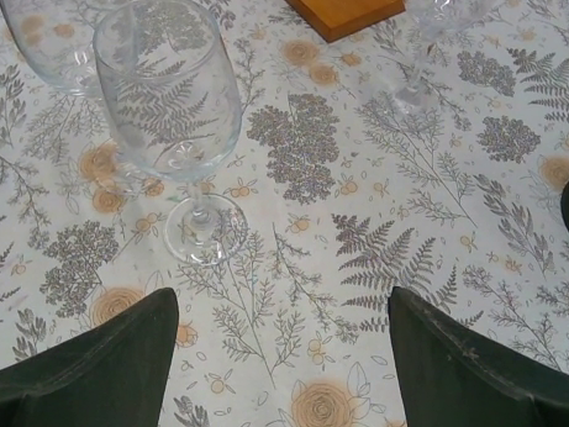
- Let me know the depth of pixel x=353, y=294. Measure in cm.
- Maybe 38.4 centimeters.
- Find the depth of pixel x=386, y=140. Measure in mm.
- The depth is 468 millimeters.
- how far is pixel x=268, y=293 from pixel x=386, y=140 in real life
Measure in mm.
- I'd say 193 millimeters.
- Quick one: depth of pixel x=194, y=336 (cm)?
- Depth: 36.3 centimeters.
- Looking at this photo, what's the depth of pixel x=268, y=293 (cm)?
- 38.3 centimeters from the camera.
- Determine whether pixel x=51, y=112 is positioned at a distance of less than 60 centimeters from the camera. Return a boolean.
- true
